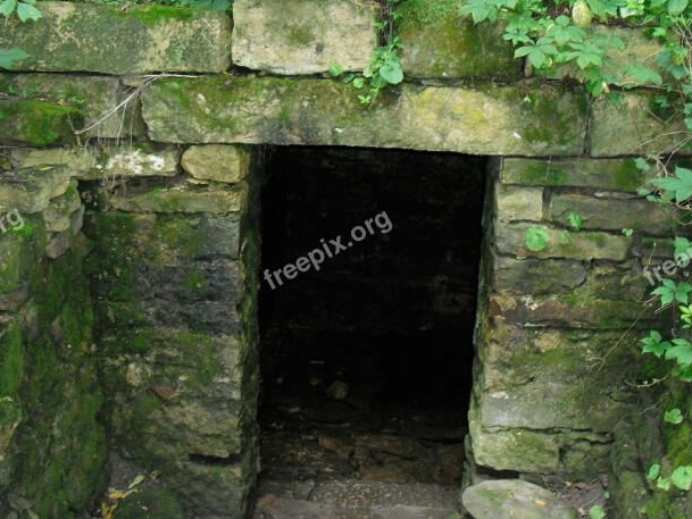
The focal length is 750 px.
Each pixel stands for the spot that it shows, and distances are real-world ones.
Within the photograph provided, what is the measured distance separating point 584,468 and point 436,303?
390cm

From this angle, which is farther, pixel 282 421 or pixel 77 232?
pixel 282 421

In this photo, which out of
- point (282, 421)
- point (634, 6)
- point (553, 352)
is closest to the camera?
point (634, 6)

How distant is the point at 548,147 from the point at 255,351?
1.78 meters

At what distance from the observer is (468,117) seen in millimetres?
2956

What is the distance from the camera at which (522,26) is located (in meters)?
2.71

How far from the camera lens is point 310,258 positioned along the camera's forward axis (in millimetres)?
7341

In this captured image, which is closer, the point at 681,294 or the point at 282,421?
the point at 681,294

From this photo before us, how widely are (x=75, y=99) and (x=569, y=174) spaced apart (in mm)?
2041

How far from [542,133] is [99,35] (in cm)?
181

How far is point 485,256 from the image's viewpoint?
3415mm

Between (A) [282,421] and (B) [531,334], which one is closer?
(B) [531,334]

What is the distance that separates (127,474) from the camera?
362cm

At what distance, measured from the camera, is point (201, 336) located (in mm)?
3428

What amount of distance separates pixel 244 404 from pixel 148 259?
0.86 meters

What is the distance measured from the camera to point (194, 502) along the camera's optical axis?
369 cm

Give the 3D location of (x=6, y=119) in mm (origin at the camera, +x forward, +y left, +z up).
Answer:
(2962, 1331, 547)

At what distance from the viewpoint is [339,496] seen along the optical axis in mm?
4249

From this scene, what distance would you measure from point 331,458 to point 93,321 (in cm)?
207

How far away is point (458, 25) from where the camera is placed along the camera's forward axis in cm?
288

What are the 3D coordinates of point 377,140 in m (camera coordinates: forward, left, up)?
(3.02, -0.13, 0.48)

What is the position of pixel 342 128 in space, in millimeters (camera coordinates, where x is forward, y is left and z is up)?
(3024, 13, 525)

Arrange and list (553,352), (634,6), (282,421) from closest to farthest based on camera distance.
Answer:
(634,6), (553,352), (282,421)
